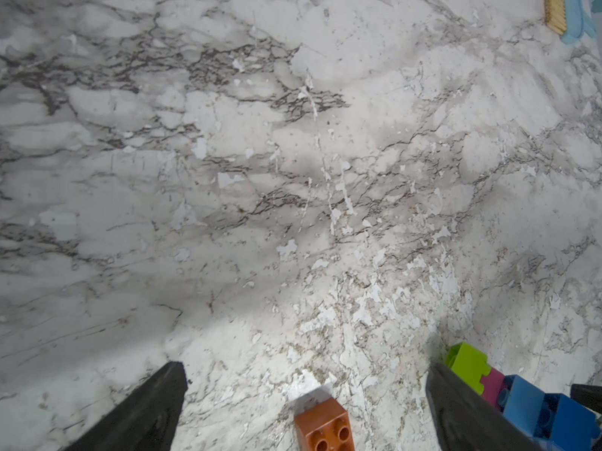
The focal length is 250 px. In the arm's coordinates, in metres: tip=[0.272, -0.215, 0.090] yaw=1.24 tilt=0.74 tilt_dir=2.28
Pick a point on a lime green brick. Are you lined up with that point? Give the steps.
Lime green brick: at (465, 360)
Spot straight below the gripper: (251, 329)
Error right in the picture ≈ 0.162 m
Error up in the picture ≈ -0.030 m
Picture right, in the arm's axes = (cos(yaw), sin(yaw)) = (cos(1.24), sin(1.24)) = (0.325, 0.946)
Picture up, in the arm's axes = (-sin(yaw), cos(yaw)) = (-0.946, 0.325)
Move = error right * picture right + error up * picture up = 0.162 * (0.325, 0.946) + (-0.030) * (-0.946, 0.325) = (0.081, 0.144) m
Target = tip + move = (0.272, -0.215) + (0.081, 0.144) = (0.353, -0.071) m
Distance to move = sqrt(0.081^2 + 0.144^2) = 0.165 m
Lined up (within 0.02 m)? 0.165 >= 0.02, so no
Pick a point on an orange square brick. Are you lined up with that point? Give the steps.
Orange square brick: at (322, 423)
Spot straight below the gripper: (251, 329)
Error right in the picture ≈ 0.042 m
Error up in the picture ≈ -0.054 m
Picture right, in the arm's axes = (cos(yaw), sin(yaw)) = (cos(1.24), sin(1.24)) = (0.325, 0.946)
Picture up, in the arm's axes = (-sin(yaw), cos(yaw)) = (-0.946, 0.325)
Move = error right * picture right + error up * picture up = 0.042 * (0.325, 0.946) + (-0.054) * (-0.946, 0.325) = (0.065, 0.022) m
Target = tip + move = (0.272, -0.215) + (0.065, 0.022) = (0.337, -0.193) m
Distance to move = sqrt(0.065^2 + 0.022^2) = 0.069 m
Lined up (within 0.02 m)? 0.069 >= 0.02, so no
